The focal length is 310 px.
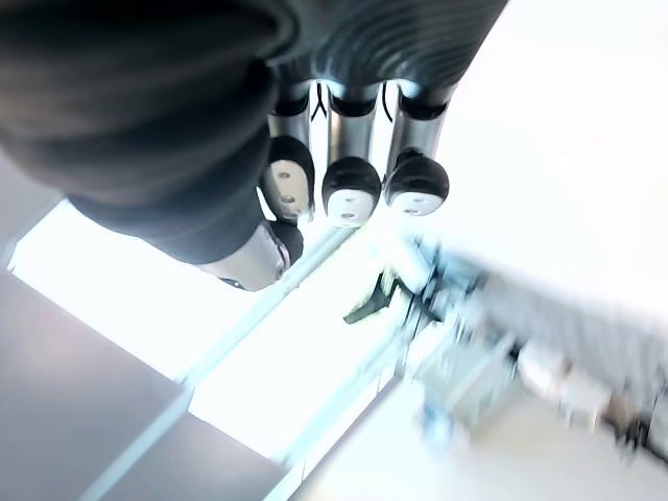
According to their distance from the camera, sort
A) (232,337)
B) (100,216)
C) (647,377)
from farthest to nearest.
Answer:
1. (232,337)
2. (647,377)
3. (100,216)

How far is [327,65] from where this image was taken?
0.301 feet

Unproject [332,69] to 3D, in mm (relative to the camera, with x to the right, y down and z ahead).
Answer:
(2, -58, 94)

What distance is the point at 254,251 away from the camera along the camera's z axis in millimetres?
131

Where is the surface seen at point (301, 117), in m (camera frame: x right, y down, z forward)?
(-0.010, -0.062, 0.135)

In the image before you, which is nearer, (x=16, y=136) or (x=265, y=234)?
(x=16, y=136)

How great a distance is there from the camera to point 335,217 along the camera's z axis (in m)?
0.180

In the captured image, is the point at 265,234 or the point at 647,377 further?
the point at 647,377

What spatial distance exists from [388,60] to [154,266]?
2114 millimetres

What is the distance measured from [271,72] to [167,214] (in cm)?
4.5

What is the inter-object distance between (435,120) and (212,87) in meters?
0.104

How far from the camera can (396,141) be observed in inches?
6.10

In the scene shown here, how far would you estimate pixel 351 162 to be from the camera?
15.4 cm

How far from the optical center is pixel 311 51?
8.3 cm

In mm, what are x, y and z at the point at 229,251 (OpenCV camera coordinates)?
(-36, -4, 117)

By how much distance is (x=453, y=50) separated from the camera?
0.317 ft

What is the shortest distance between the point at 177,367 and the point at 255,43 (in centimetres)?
227.5

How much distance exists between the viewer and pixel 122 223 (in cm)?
8.8

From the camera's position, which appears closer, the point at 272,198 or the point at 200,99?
the point at 200,99

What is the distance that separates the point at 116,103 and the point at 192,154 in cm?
1.7

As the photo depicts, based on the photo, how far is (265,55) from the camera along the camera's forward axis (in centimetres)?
6.7

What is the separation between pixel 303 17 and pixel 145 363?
2261mm

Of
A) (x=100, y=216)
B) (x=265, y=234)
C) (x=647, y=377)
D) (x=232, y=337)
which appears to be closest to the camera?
(x=100, y=216)
